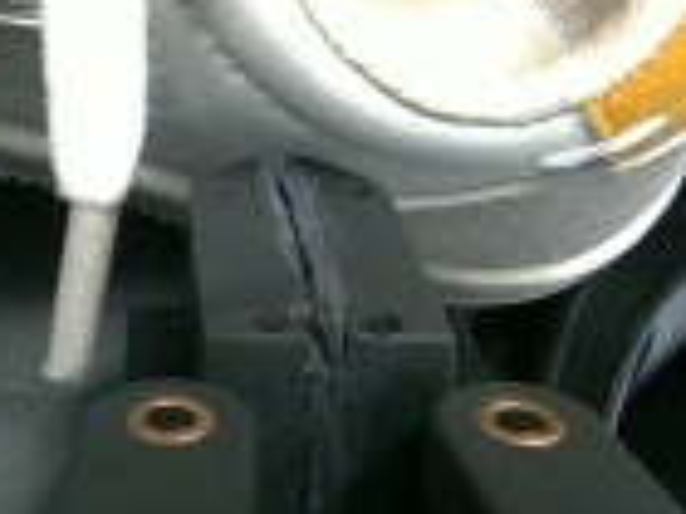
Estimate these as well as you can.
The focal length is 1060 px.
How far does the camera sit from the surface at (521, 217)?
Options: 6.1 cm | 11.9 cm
11.9 cm
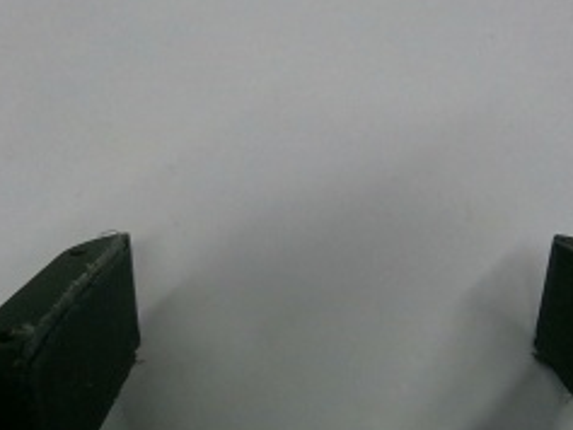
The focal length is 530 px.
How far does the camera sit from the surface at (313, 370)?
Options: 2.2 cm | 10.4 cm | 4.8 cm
10.4 cm
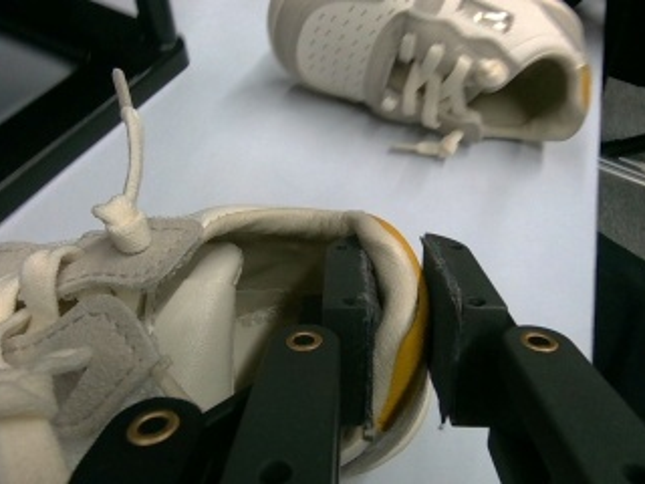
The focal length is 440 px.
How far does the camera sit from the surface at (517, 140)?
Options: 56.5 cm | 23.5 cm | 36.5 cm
23.5 cm
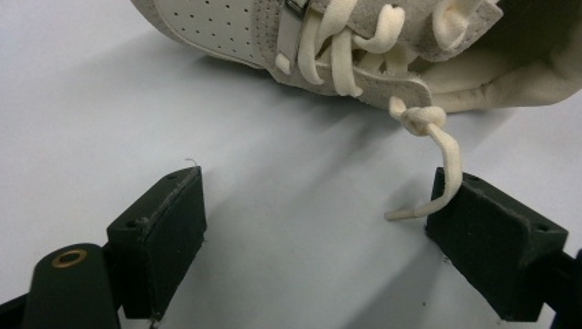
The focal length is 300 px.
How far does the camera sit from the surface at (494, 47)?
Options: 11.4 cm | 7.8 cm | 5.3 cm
11.4 cm
